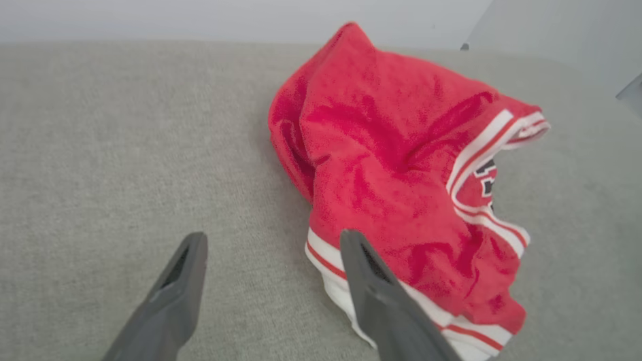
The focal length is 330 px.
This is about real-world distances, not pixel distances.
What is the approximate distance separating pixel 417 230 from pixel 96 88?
0.890ft

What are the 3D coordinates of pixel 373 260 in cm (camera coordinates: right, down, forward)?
(1.4, 2.1, 8.9)

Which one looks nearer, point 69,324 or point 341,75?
point 69,324

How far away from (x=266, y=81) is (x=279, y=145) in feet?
0.338

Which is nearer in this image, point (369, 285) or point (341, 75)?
point (369, 285)

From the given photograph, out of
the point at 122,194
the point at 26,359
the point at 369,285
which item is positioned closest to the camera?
the point at 369,285

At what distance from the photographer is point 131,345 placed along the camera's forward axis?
6.0cm

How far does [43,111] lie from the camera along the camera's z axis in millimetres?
231

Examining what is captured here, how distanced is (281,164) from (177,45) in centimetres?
18.1

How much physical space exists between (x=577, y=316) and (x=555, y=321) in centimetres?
2.2

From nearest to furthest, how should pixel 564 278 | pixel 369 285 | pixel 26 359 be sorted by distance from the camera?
pixel 369 285
pixel 26 359
pixel 564 278

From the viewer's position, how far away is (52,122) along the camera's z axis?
22.6 centimetres

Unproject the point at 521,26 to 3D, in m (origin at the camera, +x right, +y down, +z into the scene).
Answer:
(0.433, -0.335, 0.776)

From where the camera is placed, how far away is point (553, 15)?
784 mm

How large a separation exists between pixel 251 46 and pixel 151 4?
18.6 cm

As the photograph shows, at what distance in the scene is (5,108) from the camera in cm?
22.4

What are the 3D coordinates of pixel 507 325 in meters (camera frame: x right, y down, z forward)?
(0.103, 0.081, 0.194)

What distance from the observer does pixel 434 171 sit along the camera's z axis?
0.222m

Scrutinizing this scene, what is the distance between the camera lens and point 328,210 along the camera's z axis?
0.595ft

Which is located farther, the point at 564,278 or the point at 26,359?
the point at 564,278

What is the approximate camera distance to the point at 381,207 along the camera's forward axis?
0.623 feet

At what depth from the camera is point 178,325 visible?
0.075 metres

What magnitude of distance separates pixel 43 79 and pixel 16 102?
33 mm
